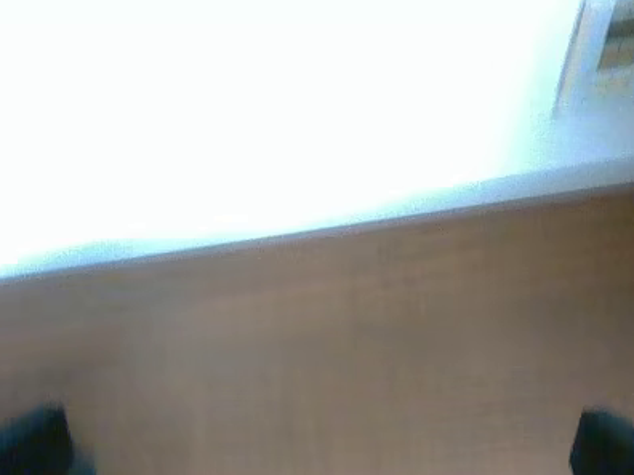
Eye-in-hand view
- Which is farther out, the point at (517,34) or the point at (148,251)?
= point at (148,251)
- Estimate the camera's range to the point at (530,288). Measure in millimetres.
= 590
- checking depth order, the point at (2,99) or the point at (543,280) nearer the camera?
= point at (2,99)
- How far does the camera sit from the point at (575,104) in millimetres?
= 589
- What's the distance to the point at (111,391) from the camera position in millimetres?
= 564
